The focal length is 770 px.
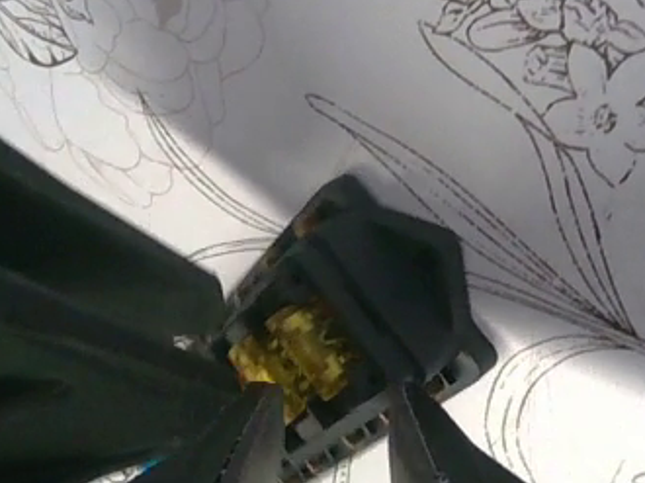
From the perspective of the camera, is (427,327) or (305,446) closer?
(427,327)

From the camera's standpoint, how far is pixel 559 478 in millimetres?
161

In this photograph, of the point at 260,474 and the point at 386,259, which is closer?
the point at 260,474

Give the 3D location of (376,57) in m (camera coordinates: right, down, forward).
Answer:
(0.011, -0.036, 0.154)

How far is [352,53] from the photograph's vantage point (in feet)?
0.52

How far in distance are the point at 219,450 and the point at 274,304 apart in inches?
2.21

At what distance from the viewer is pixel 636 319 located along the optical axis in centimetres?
13.8

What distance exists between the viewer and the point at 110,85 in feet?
0.68

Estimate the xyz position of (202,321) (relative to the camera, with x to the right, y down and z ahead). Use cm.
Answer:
(-2.6, 1.7, 16.6)

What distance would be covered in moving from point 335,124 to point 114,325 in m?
0.07

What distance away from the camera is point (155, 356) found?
0.13 meters

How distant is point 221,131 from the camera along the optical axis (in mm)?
188

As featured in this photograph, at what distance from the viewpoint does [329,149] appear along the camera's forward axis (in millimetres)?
169

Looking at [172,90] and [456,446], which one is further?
[172,90]

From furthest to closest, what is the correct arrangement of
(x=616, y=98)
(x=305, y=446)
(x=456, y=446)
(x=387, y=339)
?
(x=305, y=446) > (x=387, y=339) > (x=616, y=98) > (x=456, y=446)

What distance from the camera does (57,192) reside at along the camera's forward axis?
0.479 feet

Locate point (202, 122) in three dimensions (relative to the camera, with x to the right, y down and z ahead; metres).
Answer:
(-0.029, -0.029, 0.191)

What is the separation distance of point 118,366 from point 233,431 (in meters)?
0.03

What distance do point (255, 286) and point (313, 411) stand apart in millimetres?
30

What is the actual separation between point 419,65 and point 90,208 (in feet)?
0.23

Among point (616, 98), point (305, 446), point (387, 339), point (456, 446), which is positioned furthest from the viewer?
point (305, 446)

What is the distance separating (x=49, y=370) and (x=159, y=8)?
0.325ft

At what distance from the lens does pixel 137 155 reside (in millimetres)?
212
